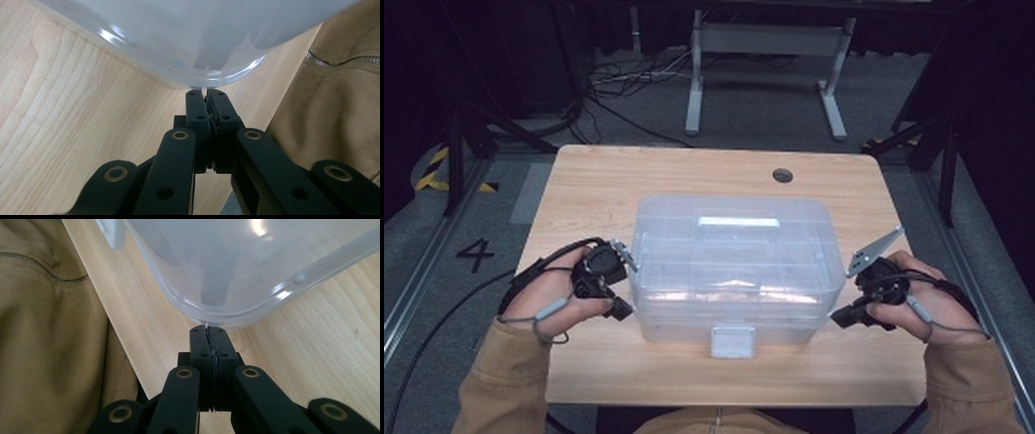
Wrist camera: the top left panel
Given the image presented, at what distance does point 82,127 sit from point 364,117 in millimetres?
278

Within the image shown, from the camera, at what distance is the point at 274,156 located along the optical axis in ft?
0.210

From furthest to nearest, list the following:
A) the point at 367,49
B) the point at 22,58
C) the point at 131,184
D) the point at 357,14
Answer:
1. the point at 357,14
2. the point at 367,49
3. the point at 22,58
4. the point at 131,184

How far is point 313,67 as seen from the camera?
0.250 m

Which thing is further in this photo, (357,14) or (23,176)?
(357,14)

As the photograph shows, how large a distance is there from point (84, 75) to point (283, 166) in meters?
0.195

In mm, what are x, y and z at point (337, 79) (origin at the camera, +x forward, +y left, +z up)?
(212, -163, 31)

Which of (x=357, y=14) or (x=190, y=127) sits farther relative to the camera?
(x=357, y=14)

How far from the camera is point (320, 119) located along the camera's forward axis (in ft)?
0.713

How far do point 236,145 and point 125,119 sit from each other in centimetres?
15.0

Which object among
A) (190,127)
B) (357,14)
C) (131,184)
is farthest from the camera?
(357,14)

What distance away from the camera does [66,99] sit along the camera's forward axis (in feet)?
0.626

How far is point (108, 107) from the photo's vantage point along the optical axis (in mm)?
197

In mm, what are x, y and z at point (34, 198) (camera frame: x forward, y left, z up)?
(190, 153, -90)

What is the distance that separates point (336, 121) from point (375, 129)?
30mm

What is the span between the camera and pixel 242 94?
0.221 m

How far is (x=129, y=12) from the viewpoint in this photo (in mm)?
201

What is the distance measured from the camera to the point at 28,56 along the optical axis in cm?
18.4

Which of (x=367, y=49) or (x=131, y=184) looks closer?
(x=131, y=184)

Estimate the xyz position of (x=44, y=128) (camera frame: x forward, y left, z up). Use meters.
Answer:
(0.189, 0.142, -0.021)

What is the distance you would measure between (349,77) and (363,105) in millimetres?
33

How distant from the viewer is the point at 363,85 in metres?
0.191

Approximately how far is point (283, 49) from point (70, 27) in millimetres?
231
